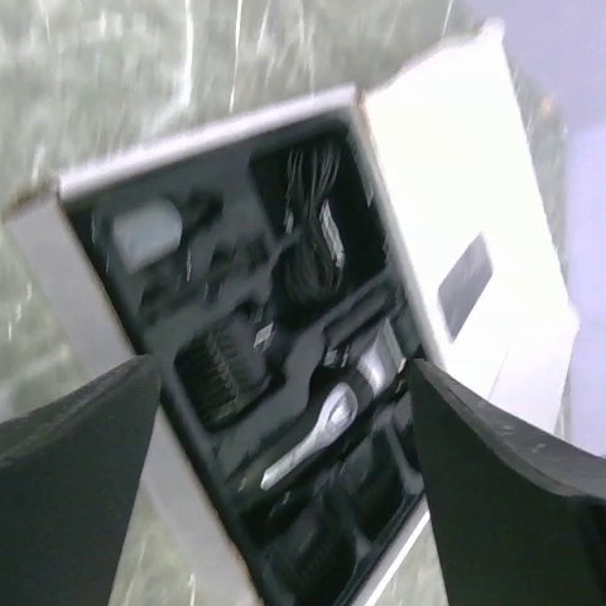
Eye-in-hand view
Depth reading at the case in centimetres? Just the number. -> 25.1
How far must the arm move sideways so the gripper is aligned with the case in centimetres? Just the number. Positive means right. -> -4.8
